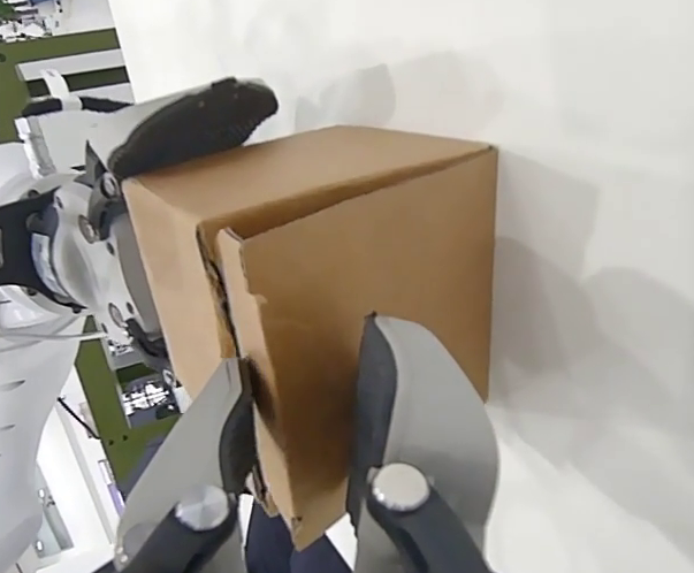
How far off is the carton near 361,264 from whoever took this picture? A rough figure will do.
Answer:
about 12cm
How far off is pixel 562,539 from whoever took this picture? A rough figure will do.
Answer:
about 16cm
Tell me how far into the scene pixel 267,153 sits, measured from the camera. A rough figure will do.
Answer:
about 16cm
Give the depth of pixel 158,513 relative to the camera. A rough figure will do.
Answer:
about 8cm
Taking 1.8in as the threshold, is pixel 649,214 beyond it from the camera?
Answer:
yes
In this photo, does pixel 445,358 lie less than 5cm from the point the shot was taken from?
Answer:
no
